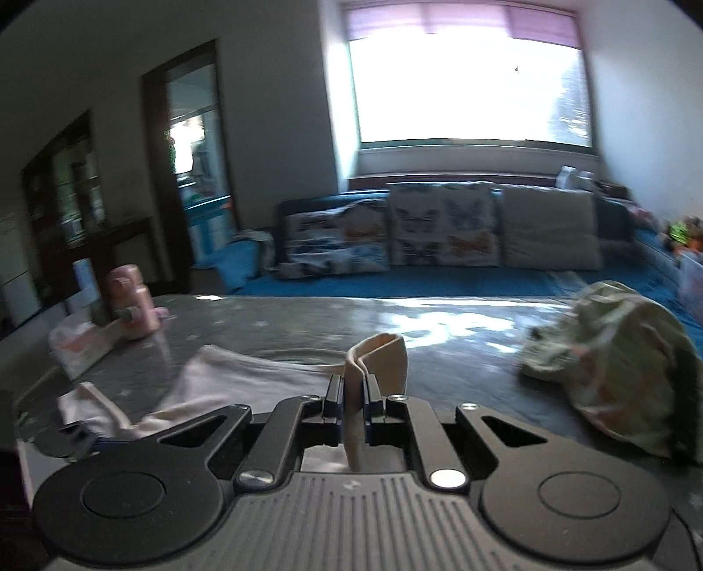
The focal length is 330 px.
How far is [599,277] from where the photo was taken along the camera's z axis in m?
1.357

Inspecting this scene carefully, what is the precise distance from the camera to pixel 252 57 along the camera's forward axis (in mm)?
1680

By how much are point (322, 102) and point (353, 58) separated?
0.944 meters

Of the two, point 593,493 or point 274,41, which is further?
point 274,41

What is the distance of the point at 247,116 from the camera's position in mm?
1908

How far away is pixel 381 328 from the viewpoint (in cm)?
54.8

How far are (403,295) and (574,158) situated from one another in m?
2.072

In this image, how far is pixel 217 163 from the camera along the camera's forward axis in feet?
12.575

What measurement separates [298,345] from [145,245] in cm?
273.4

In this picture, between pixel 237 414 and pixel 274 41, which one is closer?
pixel 237 414

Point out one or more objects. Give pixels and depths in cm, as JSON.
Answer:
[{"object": "crumpled green patterned garment", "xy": [614, 365], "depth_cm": 28.6}]

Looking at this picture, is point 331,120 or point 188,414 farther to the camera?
point 331,120

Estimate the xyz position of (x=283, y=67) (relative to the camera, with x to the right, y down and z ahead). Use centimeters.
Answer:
(-45.0, -155.2, 169.8)

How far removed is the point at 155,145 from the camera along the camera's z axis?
2.166 metres

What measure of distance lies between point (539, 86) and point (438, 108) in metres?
0.941

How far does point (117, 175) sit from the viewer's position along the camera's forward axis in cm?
229.9

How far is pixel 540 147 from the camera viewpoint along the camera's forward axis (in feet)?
7.042

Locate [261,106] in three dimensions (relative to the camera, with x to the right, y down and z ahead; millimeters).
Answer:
(-609, -1341, 1855)
